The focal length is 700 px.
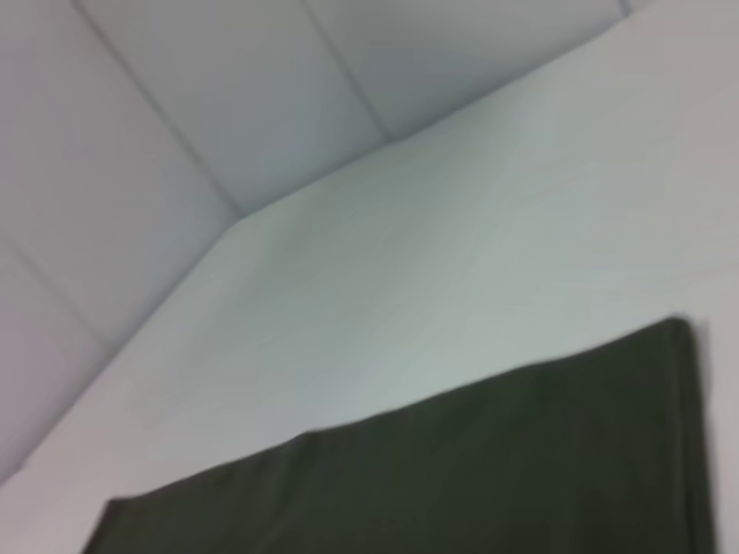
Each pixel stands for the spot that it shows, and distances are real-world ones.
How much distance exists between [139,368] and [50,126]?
1.419ft

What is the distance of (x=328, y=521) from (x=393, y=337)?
189 millimetres

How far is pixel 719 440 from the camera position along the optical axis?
1.084 feet

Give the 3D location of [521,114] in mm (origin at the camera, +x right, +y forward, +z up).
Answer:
(178, 859, 203)

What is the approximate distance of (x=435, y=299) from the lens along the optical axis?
60.4 cm

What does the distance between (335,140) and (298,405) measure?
0.663m

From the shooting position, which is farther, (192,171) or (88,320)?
(192,171)

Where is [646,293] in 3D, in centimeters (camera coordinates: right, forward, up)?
(17.1, 44.5, -0.9)

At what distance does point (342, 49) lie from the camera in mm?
1061

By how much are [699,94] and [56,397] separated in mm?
912

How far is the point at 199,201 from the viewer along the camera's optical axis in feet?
4.260

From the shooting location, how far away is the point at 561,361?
433mm

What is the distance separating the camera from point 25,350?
1006mm

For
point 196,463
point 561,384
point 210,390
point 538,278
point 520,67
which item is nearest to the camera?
point 561,384

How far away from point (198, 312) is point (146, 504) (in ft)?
1.421

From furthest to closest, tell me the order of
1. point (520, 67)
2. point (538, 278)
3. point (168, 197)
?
point (168, 197) → point (520, 67) → point (538, 278)

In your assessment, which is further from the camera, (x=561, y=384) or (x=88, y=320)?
(x=88, y=320)

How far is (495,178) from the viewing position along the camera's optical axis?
2.442ft

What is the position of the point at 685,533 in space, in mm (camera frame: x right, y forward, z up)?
(132, 301, -108)

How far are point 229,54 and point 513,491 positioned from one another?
95.9 cm

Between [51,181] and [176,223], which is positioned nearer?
[51,181]

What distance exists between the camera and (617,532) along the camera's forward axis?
12.48 inches

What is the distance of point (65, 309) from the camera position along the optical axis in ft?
3.489
